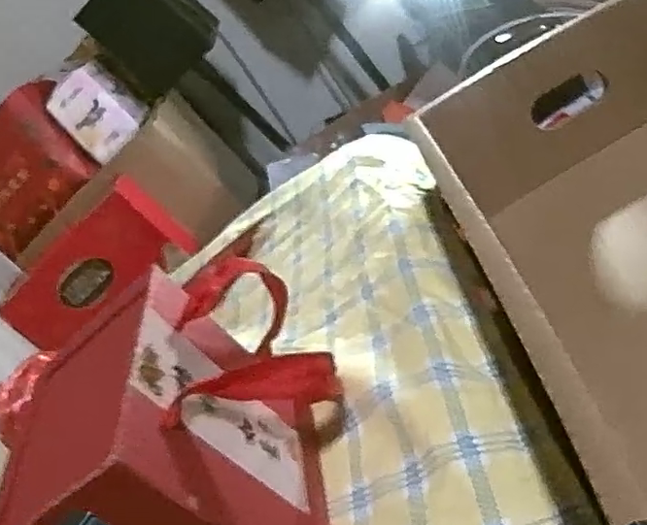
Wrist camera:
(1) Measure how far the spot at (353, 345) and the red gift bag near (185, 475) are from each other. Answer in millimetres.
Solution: 171 mm
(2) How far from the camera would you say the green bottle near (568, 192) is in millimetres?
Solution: No green bottle in view
